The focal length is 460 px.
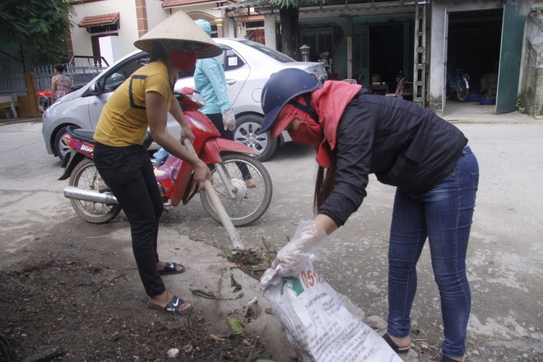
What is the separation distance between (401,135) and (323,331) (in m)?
0.88

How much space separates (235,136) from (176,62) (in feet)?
13.0

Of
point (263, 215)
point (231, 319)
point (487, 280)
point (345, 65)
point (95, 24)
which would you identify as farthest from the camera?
point (95, 24)

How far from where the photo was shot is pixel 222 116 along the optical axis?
17.3 ft

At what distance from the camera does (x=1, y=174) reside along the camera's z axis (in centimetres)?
694

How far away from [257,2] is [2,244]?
902 cm

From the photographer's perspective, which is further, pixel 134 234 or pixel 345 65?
pixel 345 65

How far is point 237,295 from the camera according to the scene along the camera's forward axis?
3018 millimetres

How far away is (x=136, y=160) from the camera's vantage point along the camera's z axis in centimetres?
280

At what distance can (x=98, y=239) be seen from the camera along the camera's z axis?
4.18 meters

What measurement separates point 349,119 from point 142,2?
64.6 feet

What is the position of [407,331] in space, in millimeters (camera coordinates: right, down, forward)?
(739, 819, 2473)

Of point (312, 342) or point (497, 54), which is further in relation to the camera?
point (497, 54)

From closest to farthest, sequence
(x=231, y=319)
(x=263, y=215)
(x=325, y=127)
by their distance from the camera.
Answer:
(x=325, y=127) < (x=231, y=319) < (x=263, y=215)

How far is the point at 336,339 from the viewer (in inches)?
75.2

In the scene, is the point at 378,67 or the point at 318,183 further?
the point at 378,67

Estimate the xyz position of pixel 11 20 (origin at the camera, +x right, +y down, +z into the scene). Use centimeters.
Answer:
(-850, -524, 1492)

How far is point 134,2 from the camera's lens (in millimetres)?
19344

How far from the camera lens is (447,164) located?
2006mm

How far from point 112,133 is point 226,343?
1395 millimetres

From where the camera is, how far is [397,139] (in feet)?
6.33

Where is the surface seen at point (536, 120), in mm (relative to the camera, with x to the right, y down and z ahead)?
(5708, -1301, 9805)

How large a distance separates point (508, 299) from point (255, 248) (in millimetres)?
1922
